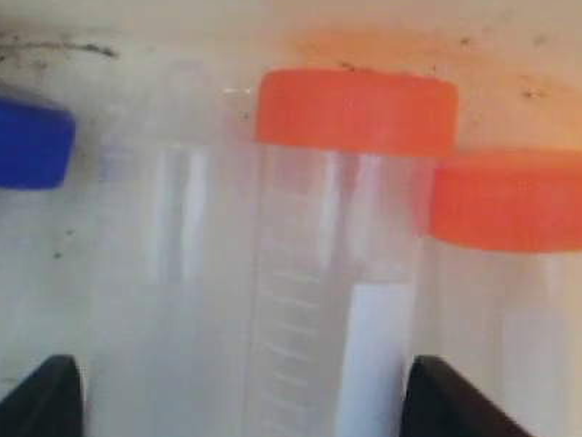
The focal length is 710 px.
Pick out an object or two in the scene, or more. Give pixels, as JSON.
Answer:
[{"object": "tubes", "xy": [337, 279]}]

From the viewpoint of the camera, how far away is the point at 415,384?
115mm

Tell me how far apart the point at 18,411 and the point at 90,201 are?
0.152ft

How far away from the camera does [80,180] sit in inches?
5.09

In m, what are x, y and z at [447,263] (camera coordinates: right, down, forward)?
(0.030, 0.009, 0.140)

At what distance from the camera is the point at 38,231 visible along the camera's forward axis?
131 mm

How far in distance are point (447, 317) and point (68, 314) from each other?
7.2 centimetres

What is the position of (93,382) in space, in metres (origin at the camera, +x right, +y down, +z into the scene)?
(-0.036, 0.030, 0.130)

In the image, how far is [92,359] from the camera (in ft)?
0.429

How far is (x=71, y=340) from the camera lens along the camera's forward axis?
0.132 meters

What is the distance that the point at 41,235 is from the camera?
0.131m

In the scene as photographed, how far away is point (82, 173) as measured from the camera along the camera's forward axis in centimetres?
12.9

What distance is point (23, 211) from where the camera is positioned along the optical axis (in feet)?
0.426
